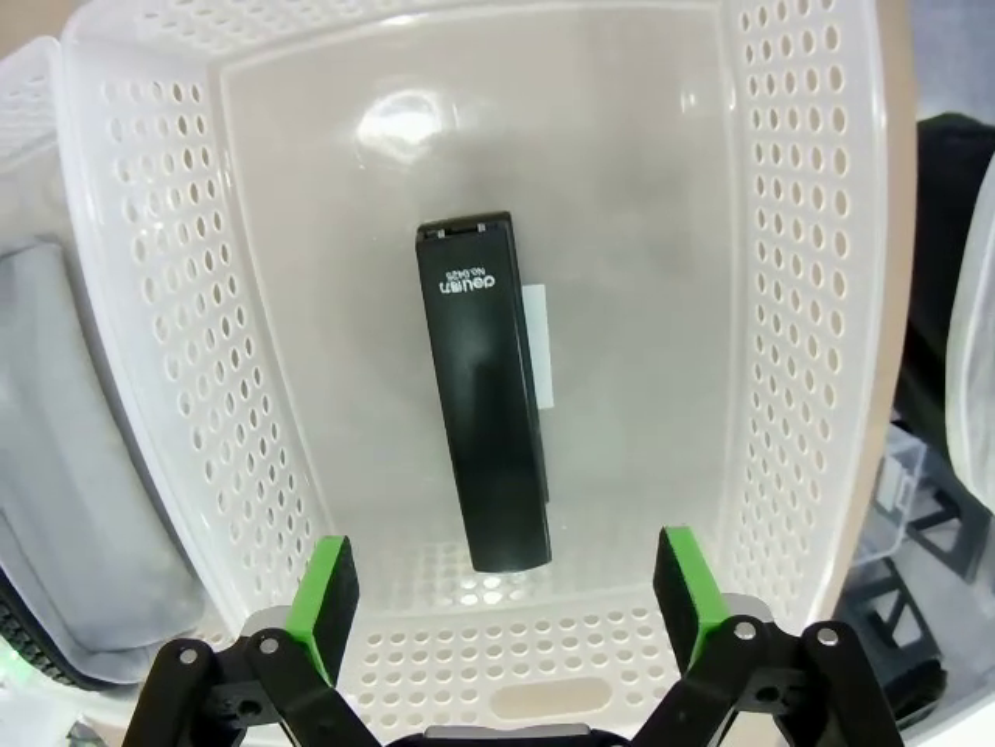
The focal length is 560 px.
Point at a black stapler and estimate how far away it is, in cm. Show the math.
Location: (484, 389)
Opposite edges: (461, 219), (513, 571)
Apparent span = √((513 - 461)² + (571 - 219)²) = 356 px
Physical span ≈ 11.7 cm
Distance from the camera = focal length · physical span / apparent span = 560 · 11.7 / 356 = 18.4 cm
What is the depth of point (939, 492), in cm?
111.5
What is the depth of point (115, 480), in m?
0.215
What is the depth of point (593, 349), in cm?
21.1
